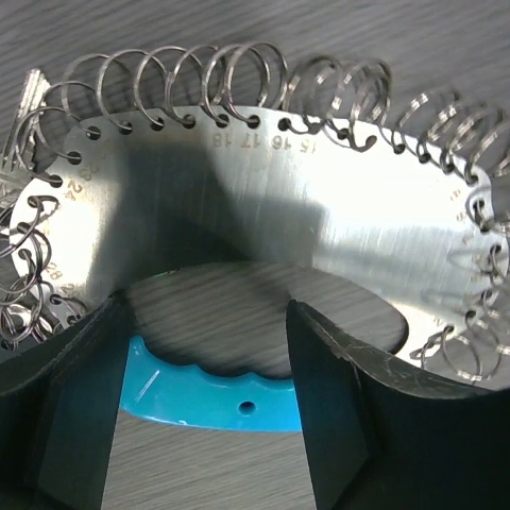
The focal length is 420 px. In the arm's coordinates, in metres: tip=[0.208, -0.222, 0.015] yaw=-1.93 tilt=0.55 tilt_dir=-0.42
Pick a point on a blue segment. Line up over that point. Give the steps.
Blue segment: at (163, 392)
Spot straight below the gripper: (206, 304)
Gap right in the image ≈ -0.017 m
Gap up in the image ≈ -0.035 m
Image right, in the arm's axes = (cos(yaw), sin(yaw)) = (cos(-1.93), sin(-1.93)) = (-0.352, -0.936)
Image up, in the arm's axes = (-sin(yaw), cos(yaw)) = (0.936, -0.352)
Move = gap right * image right + gap up * image up = -0.017 * (-0.352, -0.936) + (-0.035) * (0.936, -0.352) = (-0.027, 0.028) m
Goal = tip + move = (0.208, -0.222) + (-0.027, 0.028) = (0.181, -0.194) m
Length of the move = sqrt((-0.027)^2 + 0.028^2) = 0.039 m
Lined up before the move (within 0.02 m)? 0.039 >= 0.02, so no
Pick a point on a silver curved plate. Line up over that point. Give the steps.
Silver curved plate: at (375, 218)
Spot straight below the gripper: (206, 304)
Gap right in the image ≈ 0.058 m
Gap up in the image ≈ 0.033 m
Image right, in the arm's axes = (cos(yaw), sin(yaw)) = (cos(-1.93), sin(-1.93)) = (-0.352, -0.936)
Image up, in the arm's axes = (-sin(yaw), cos(yaw)) = (0.936, -0.352)
Move = gap right * image right + gap up * image up = 0.058 * (-0.352, -0.936) + 0.033 * (0.936, -0.352) = (0.010, -0.066) m
Goal = tip + move = (0.208, -0.222) + (0.010, -0.066) = (0.218, -0.288) m
Length of the move = sqrt(0.010^2 + (-0.066)^2) = 0.067 m
Lined up before the move (within 0.02 m)? 0.067 >= 0.02, so no
